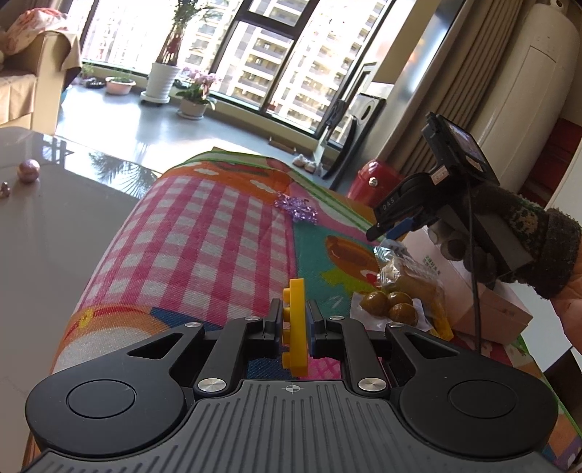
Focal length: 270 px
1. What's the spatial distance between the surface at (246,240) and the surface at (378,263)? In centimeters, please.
18.4 cm
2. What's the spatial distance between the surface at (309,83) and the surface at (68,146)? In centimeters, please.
236.3 cm
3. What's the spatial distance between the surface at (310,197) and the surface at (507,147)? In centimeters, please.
96.5 cm
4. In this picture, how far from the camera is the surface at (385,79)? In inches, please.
68.6 in
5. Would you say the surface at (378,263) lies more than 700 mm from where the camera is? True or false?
false
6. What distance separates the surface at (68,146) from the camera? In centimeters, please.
110.8 cm
